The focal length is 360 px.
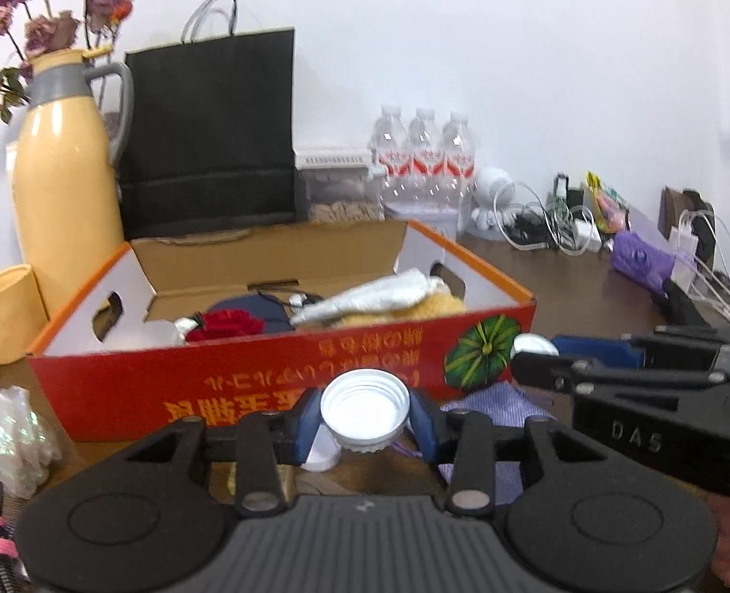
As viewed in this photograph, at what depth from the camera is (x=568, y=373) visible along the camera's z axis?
0.14 meters

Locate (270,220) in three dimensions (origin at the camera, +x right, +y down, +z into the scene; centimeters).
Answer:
(-13.0, -10.4, 47.6)

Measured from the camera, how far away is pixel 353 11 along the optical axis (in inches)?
18.38

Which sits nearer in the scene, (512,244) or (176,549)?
(176,549)

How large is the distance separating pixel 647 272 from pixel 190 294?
649mm

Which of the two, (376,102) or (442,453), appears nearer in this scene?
(442,453)

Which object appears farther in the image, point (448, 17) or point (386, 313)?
point (448, 17)

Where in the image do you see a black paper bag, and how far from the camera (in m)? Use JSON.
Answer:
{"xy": [210, 131], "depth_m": 0.413}

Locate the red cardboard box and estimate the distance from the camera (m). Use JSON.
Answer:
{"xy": [254, 372], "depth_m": 0.179}

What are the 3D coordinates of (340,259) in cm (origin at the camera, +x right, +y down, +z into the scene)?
(-2.7, -4.2, 41.0)

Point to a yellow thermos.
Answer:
(66, 189)

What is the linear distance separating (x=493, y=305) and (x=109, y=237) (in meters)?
0.41

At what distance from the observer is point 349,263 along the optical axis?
0.41 metres

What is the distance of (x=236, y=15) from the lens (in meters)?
0.42

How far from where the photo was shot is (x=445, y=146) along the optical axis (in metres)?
0.58

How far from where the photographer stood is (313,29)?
0.47 m

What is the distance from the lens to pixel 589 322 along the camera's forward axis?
0.35 metres

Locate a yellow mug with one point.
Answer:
(8, 314)

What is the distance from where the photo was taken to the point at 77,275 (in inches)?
11.85

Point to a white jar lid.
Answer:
(365, 409)

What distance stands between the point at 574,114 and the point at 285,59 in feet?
2.09

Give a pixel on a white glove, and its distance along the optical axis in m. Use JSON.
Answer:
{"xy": [369, 295], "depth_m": 0.228}

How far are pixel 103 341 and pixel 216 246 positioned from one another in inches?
6.64
